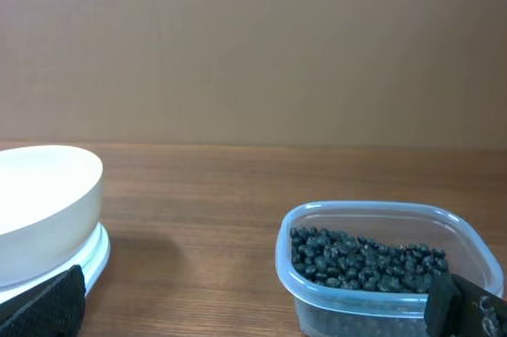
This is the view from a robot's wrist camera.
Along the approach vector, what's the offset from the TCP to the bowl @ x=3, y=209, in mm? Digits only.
246
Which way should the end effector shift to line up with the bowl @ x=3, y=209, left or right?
left
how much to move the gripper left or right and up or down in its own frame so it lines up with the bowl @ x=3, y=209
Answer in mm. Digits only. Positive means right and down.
(-271, 136)
